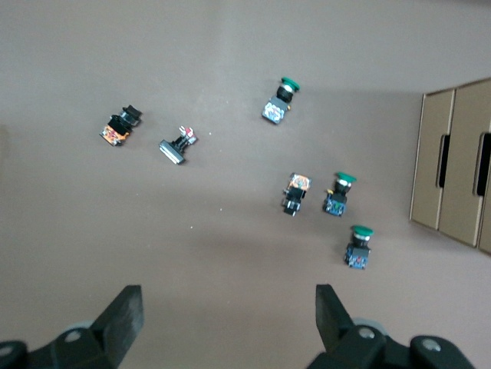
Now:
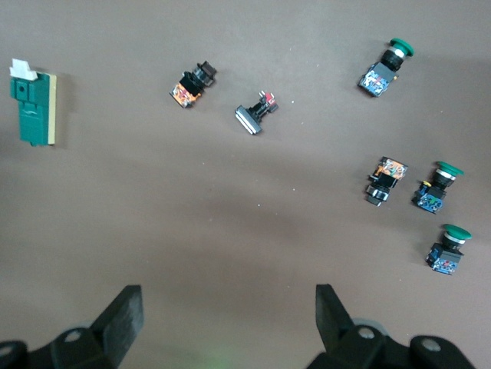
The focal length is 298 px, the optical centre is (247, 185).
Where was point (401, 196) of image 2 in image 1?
[313, 205]
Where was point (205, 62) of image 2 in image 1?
[130, 106]
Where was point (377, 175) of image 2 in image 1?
[288, 189]
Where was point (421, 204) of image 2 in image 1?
[329, 210]
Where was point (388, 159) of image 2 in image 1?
[295, 174]
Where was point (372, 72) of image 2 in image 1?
[269, 104]
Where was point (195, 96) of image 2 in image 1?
[123, 135]
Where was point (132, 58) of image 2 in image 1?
[64, 107]
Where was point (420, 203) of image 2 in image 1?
[327, 209]
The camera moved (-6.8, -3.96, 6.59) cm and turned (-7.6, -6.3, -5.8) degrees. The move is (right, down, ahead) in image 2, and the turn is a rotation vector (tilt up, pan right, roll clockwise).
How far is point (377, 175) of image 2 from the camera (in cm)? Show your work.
Same point in image 1: (288, 189)
Lens distortion: small
Without the rotation = (288, 189) rotated by (7.6, 6.3, 5.8) degrees = (324, 155)
Parallax in x = 324 − 377 = -53 px
Pixels from centre = 324 − 247 = 77 px
Depth = (focal length × move right − pixels from centre × move ahead) ÷ parallax = (298 × (-6.8) − 77 × 6.59) ÷ (-53) = (-2026.4 − 507.43) ÷ (-53) = -2533.83 ÷ (-53) = 47.8 cm
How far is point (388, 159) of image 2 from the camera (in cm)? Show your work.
Same point in image 1: (295, 174)
Lens distortion: small
Without the rotation = (295, 174) rotated by (7.6, 6.3, 5.8) degrees = (333, 140)
Parallax in x = 333 − 388 = -55 px
Pixels from centre = 333 − 247 = 86 px
Depth = (focal length × move right − pixels from centre × move ahead) ÷ parallax = (298 × (-6.8) − 86 × 6.59) ÷ (-55) = (-2026.4 − 566.74) ÷ (-55) = -2593.14 ÷ (-55) = 47.1 cm
